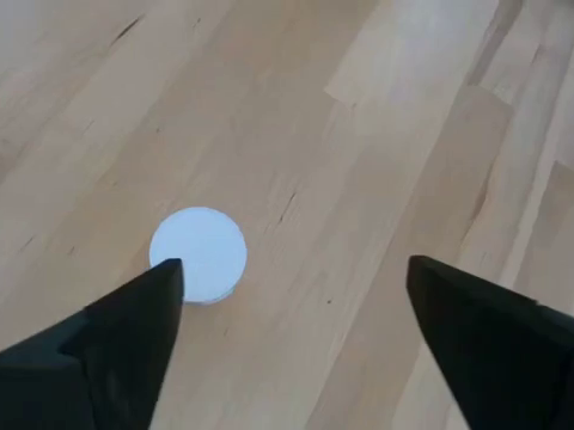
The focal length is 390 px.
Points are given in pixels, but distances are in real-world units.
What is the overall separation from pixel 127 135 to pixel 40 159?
5.6cm

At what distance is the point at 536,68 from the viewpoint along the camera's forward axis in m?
0.35

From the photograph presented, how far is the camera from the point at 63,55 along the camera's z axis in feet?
0.84

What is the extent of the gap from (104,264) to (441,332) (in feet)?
0.66

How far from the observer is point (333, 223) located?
0.27 metres

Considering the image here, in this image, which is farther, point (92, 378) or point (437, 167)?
point (437, 167)

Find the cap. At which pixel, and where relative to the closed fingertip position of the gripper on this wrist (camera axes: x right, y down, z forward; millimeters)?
[197,253], offset (-45, 0, 67)

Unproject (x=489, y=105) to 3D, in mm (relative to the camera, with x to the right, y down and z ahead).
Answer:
(166, -90, 325)

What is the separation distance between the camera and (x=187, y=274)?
0.568ft

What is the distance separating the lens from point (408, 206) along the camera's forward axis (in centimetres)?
28.5

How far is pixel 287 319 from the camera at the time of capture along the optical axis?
245mm

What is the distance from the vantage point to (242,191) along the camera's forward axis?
10.22 inches

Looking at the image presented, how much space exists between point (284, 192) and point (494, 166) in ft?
0.56

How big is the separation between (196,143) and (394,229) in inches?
5.91

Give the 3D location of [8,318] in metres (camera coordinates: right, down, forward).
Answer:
(-0.159, 0.059, 0.209)

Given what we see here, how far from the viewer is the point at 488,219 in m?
0.30

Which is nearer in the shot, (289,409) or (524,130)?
(289,409)

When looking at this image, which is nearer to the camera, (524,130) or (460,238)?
(460,238)
